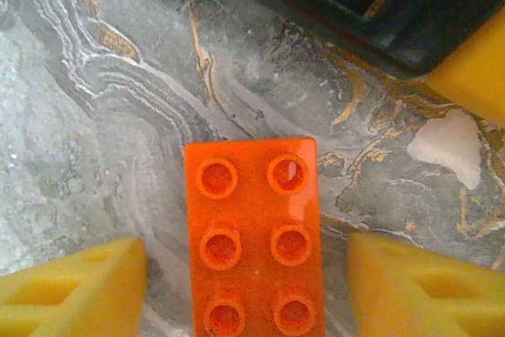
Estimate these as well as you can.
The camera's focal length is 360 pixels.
- For the fingers to point straight at the red-orange studded plastic brick, how much horizontal and vertical travel is needed?
- right 0.2 centimeters, up 1.6 centimeters
- I'd like the distance from the camera to the red-orange studded plastic brick.
- 8.4 centimeters
